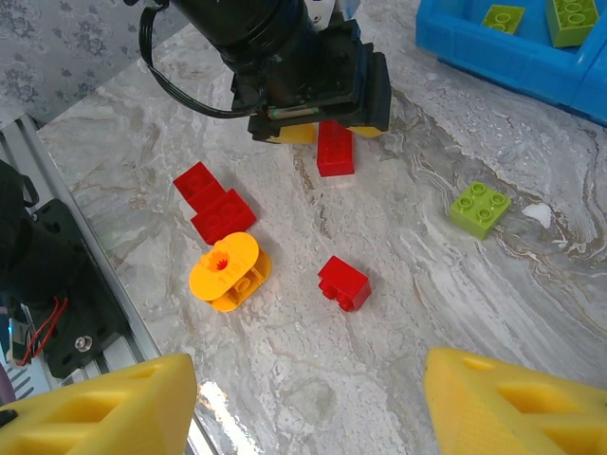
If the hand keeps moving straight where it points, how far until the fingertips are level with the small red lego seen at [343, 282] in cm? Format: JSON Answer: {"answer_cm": 14.9}
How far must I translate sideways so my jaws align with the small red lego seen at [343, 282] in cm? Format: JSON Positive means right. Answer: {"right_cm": 2.7}
